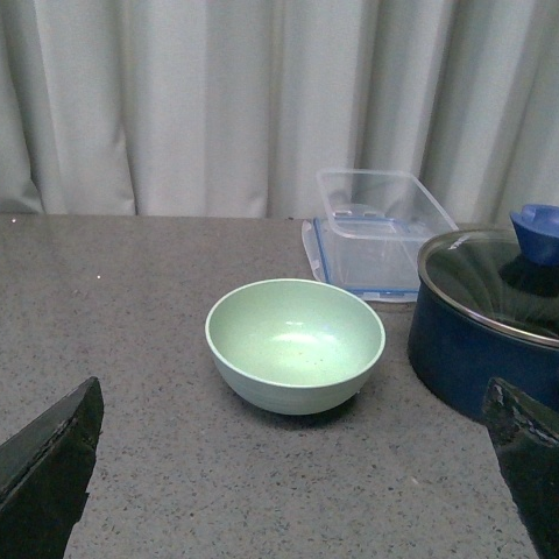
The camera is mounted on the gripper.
(1) What's the distance between the gripper's fingertips and the green bowl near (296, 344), in cm? Answer in JSON.
Solution: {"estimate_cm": 32.0}
(2) How far must the arm move sideways so the gripper is aligned with the pot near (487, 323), in cm? Answer in JSON. Count left as positive.
Solution: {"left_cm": -15.4}
(3) what's the forward distance to the pot from the fingertips along the gripper's pointing direction
Use cm. Answer in JSON.
Solution: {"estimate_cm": 18.1}
